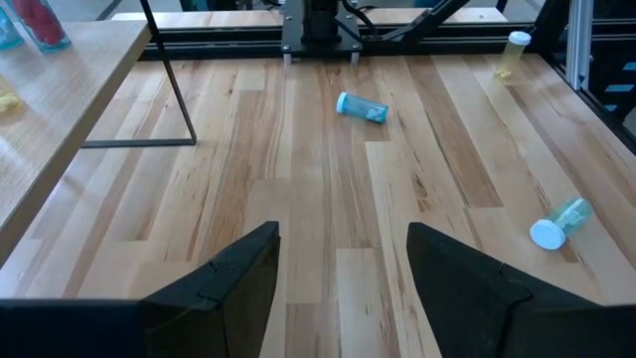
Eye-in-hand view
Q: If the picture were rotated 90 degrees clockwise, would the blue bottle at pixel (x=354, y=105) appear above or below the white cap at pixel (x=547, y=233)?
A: above
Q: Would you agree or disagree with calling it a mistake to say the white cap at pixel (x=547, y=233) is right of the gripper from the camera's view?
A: disagree
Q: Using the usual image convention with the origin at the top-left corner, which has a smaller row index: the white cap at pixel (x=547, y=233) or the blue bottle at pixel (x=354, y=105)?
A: the blue bottle
